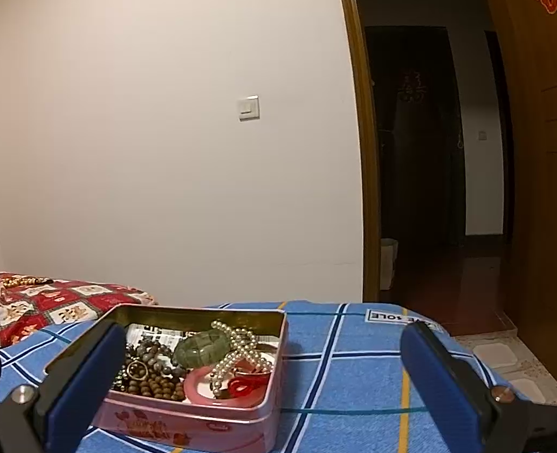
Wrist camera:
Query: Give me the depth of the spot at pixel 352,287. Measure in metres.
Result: 1.389 m
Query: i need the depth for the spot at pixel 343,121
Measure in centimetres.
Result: 126.1 cm
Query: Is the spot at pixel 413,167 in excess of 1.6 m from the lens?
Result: yep
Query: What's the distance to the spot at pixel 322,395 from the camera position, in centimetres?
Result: 25.6 cm
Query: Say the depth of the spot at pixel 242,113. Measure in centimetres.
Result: 132.6 cm
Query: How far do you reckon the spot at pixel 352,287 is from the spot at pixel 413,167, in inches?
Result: 68.5 in
